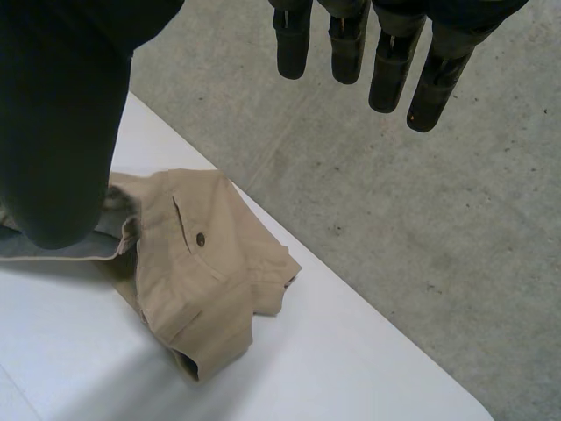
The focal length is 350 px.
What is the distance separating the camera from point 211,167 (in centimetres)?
77.2

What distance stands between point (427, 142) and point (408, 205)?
4.64 inches

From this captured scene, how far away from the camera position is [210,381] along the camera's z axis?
1.193ft

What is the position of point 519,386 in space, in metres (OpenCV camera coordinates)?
(0.429, 0.317, 0.606)

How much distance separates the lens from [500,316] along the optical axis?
1.975ft

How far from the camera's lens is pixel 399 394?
50.9 centimetres

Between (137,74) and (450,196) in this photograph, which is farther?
(137,74)

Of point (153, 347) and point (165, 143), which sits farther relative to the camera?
point (165, 143)

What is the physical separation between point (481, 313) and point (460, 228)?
0.16m

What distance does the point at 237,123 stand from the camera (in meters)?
0.75

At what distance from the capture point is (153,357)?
0.35m

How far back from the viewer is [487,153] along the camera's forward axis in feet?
1.89

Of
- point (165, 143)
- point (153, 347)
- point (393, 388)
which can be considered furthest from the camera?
point (165, 143)

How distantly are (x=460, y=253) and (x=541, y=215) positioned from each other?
0.14 meters

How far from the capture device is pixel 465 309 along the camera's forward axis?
0.62m

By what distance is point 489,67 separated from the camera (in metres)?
0.56

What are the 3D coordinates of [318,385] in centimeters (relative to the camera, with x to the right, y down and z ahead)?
(5.2, 22.3, 43.1)

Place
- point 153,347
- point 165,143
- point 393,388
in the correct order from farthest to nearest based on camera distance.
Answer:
point 165,143, point 393,388, point 153,347

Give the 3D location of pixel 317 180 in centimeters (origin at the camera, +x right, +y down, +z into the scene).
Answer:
(8.2, -5.5, 70.0)

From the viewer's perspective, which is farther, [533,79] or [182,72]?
[182,72]

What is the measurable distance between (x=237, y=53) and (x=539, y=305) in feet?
2.42

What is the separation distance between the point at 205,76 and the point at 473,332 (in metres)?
0.75

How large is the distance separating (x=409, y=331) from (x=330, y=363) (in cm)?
26.9
